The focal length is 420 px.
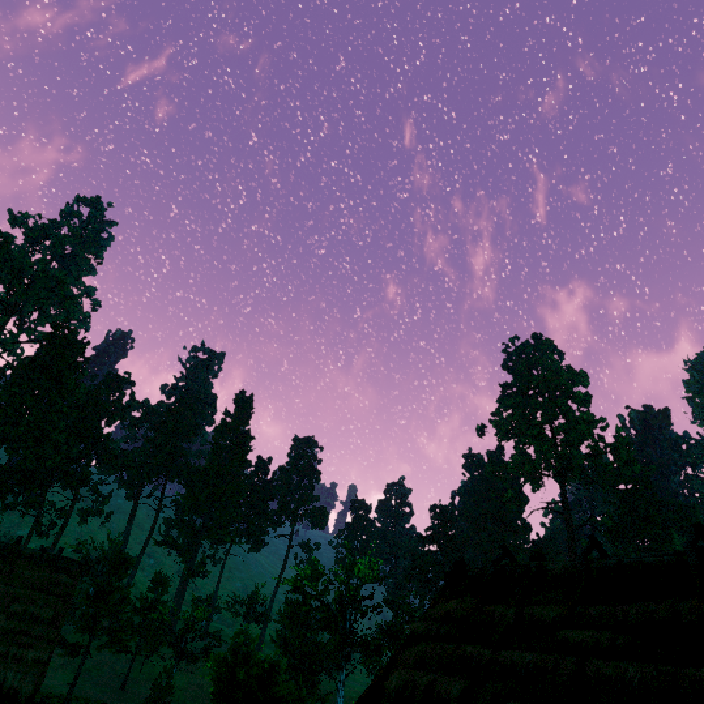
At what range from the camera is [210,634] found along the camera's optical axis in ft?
104

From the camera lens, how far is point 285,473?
215 ft

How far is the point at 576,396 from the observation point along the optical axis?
59.6 m

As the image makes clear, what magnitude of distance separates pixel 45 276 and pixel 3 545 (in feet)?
145

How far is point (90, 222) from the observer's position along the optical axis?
6783cm

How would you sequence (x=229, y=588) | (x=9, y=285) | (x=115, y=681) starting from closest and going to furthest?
(x=115, y=681) < (x=9, y=285) < (x=229, y=588)

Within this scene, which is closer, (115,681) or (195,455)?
(115,681)

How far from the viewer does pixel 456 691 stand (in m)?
6.44

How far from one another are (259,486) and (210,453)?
8678 millimetres

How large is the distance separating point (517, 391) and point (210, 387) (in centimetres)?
5143

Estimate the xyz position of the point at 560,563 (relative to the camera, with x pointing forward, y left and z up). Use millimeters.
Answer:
(8222, -3953, -4040)

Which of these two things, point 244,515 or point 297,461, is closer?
point 244,515

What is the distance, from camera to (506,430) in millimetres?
62321

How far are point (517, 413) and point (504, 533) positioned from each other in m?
18.4

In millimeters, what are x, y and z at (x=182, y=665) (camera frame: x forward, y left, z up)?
(40944, 17153, -31563)

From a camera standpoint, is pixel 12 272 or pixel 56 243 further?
pixel 56 243

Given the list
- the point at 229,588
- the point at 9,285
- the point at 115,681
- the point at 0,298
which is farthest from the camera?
the point at 229,588

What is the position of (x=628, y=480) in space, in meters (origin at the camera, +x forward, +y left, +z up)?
(54.54, -34.43, -16.06)

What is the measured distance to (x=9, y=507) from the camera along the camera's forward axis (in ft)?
141

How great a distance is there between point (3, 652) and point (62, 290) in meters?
50.8

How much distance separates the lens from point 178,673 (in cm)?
3946

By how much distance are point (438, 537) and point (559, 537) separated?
22.5 m

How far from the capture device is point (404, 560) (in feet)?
239
